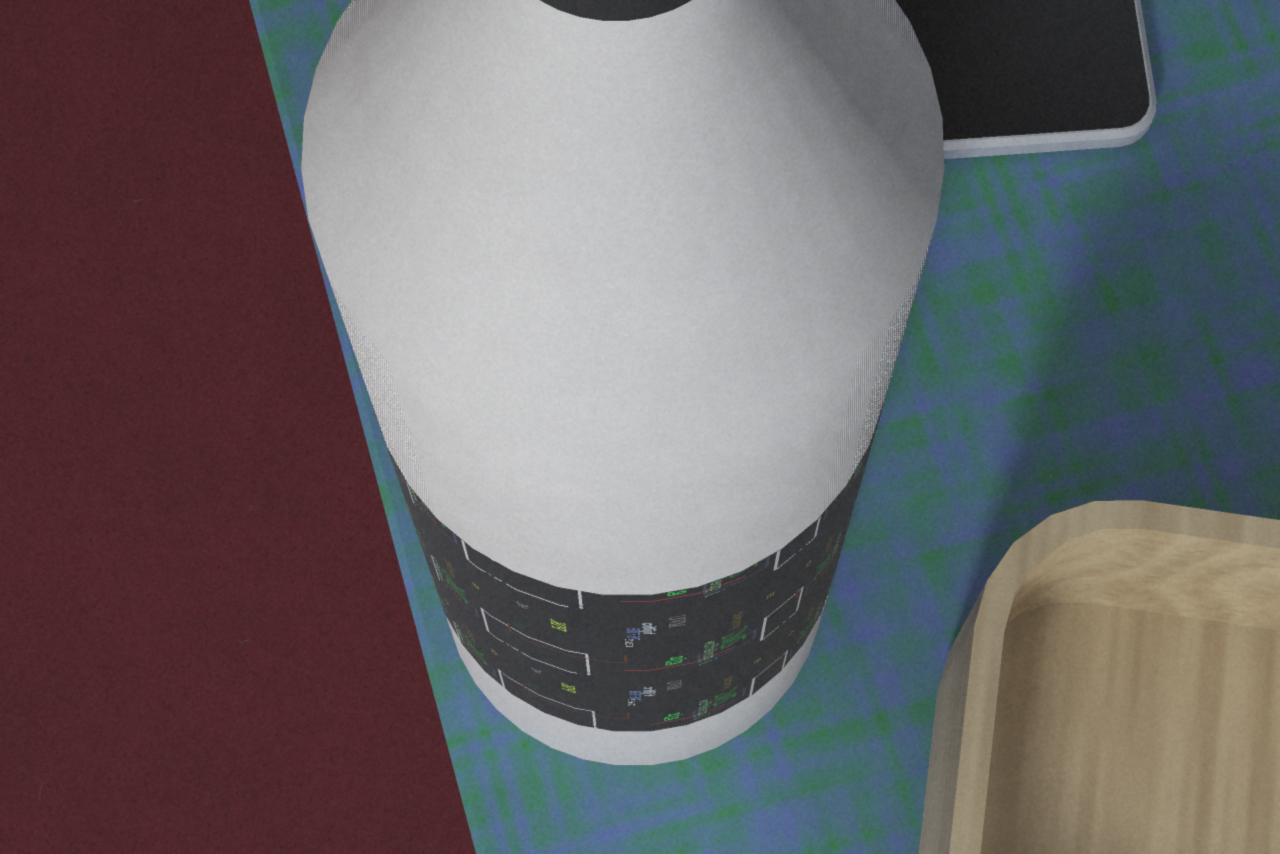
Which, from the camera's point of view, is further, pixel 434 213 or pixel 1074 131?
pixel 1074 131

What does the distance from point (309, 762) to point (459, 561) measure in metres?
1.044

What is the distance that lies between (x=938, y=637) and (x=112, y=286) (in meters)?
1.070

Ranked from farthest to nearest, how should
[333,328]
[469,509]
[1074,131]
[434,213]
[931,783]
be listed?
[333,328] > [1074,131] > [931,783] > [469,509] > [434,213]

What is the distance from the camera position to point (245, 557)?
1457 millimetres

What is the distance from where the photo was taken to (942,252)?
566 millimetres

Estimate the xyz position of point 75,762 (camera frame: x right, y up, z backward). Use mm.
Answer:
(-342, -203, -1417)

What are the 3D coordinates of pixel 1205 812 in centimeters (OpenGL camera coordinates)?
(12.6, -8.6, -52.0)

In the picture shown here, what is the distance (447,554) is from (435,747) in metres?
1.032

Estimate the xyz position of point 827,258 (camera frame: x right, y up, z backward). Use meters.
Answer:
(0.024, 0.021, -0.297)

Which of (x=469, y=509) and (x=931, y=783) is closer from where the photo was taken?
(x=469, y=509)

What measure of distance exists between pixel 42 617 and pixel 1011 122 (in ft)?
3.309

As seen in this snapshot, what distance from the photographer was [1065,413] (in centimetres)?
55.3

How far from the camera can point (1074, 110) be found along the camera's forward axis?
22.39 inches

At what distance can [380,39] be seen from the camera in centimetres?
29.7

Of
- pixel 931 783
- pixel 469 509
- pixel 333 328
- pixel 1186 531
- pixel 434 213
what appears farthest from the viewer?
pixel 333 328

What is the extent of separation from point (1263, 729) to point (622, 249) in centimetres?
29.5

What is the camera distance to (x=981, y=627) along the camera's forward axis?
471 millimetres

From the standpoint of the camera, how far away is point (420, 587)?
1.773 feet

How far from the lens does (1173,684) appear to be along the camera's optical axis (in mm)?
529

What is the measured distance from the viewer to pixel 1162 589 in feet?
1.694

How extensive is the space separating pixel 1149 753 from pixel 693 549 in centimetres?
20.5

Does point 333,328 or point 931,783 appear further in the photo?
point 333,328
